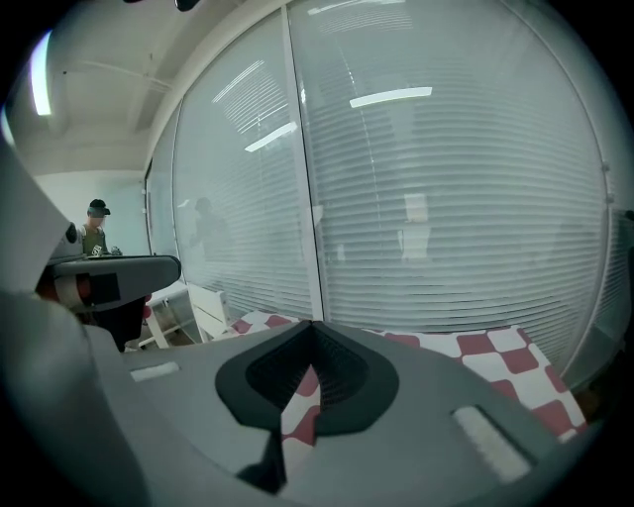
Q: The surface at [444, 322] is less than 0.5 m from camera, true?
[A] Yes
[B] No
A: [A] Yes
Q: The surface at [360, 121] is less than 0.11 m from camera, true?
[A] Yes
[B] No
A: [B] No
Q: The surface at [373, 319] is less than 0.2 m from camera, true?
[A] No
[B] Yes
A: [A] No
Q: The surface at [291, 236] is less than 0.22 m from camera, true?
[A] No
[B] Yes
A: [A] No
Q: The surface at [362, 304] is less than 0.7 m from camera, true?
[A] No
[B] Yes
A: [B] Yes
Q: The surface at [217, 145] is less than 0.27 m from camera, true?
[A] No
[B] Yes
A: [A] No
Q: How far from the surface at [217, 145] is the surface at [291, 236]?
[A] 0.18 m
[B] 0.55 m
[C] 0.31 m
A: [B] 0.55 m
